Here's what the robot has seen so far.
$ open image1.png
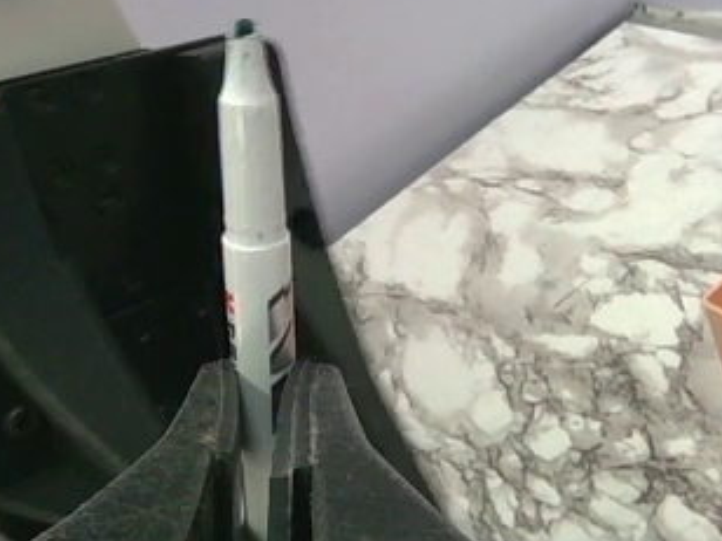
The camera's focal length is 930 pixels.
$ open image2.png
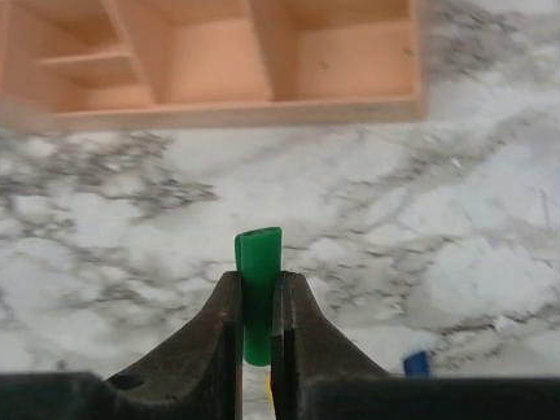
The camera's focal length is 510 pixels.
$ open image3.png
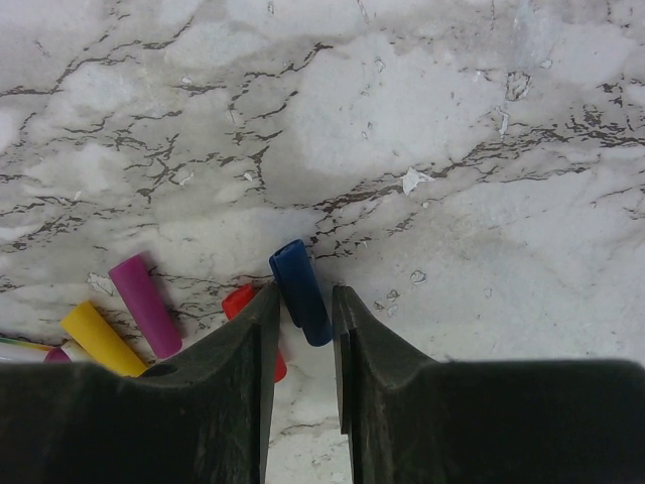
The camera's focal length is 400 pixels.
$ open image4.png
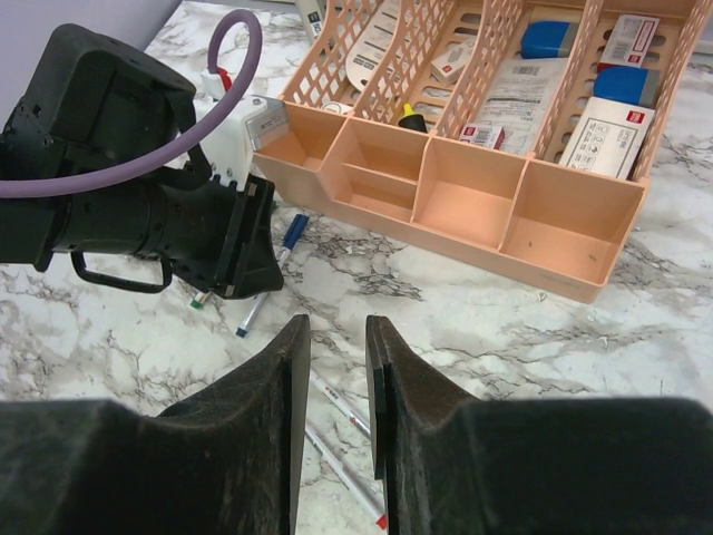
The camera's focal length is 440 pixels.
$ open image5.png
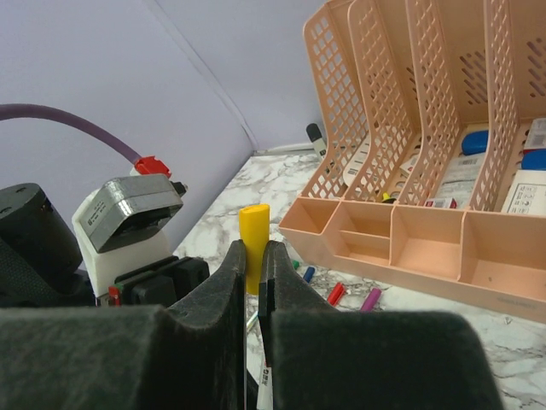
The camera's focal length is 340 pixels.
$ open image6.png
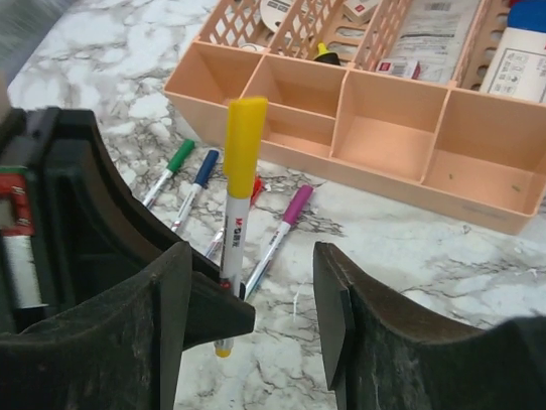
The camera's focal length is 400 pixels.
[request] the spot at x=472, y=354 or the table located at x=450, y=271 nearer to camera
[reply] spot at x=472, y=354
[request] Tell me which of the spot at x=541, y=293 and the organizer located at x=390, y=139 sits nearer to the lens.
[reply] spot at x=541, y=293
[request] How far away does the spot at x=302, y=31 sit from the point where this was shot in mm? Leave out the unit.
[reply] 410
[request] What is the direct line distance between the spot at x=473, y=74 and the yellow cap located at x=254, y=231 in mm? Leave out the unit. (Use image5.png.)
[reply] 511
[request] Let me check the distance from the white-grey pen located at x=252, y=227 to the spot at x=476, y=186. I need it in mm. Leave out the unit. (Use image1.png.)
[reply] 603
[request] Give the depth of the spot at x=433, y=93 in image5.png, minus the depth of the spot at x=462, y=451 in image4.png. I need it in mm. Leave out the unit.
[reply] 424
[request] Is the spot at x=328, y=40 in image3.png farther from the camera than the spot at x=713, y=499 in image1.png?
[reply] Nope.
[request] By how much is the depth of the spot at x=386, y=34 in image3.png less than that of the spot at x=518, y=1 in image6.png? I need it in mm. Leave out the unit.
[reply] 268
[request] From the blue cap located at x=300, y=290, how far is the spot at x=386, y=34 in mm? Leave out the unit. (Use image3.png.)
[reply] 88
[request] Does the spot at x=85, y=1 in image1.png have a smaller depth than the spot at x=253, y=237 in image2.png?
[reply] Nope.
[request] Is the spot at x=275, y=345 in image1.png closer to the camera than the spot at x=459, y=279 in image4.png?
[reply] Yep.
